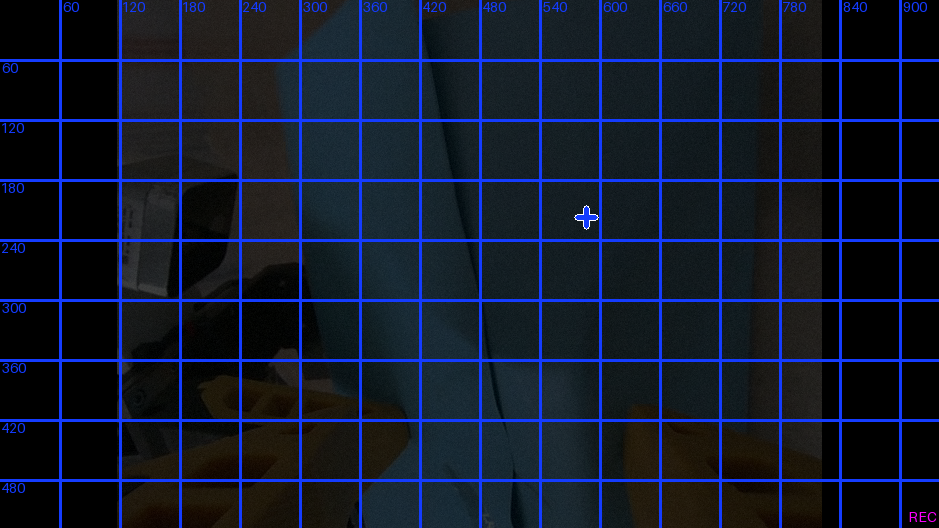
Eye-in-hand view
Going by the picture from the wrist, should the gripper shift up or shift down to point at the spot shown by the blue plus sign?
up

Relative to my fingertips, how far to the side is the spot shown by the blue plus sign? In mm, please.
right 17 mm

